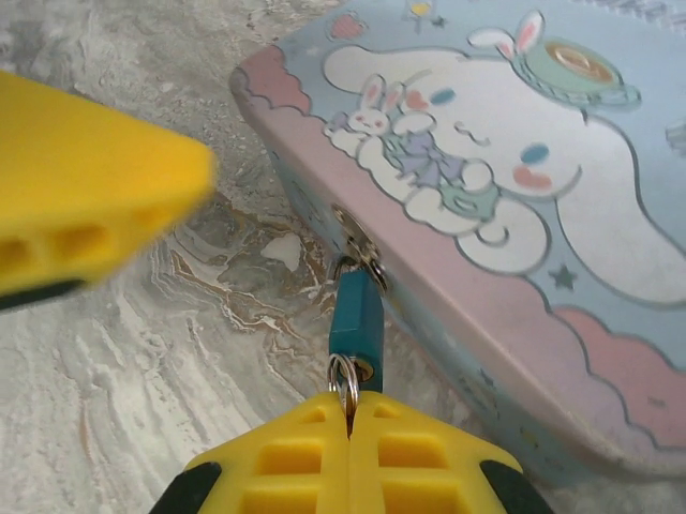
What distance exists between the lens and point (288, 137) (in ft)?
0.425

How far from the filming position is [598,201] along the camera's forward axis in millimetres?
99

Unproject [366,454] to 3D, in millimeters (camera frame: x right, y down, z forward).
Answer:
(3, 31, 66)

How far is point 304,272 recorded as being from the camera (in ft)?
0.630

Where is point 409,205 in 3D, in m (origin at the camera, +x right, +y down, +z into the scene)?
(0.017, -0.014, 0.108)

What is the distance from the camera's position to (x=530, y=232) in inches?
3.83

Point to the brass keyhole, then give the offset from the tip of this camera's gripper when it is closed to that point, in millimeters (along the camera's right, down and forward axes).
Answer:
(366, 371), offset (4, -9, 5)

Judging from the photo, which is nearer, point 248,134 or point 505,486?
point 505,486

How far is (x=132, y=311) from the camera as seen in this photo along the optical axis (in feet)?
0.648

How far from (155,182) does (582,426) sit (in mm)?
93

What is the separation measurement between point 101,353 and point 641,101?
0.222 meters

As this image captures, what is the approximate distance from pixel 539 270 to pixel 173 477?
147mm

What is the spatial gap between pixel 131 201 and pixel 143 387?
0.409ft

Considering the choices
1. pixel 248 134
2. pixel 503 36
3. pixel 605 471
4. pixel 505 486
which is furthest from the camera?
pixel 248 134

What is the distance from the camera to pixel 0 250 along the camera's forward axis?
80 millimetres

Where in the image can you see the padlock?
(356, 316)

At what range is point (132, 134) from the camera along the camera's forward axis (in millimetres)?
87

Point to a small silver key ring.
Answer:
(343,380)

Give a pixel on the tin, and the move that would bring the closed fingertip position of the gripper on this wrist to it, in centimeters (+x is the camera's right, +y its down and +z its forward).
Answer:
[516,161], offset (4.4, -6.1, 1.6)

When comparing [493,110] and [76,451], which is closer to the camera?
[493,110]

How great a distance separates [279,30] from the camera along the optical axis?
1.015ft
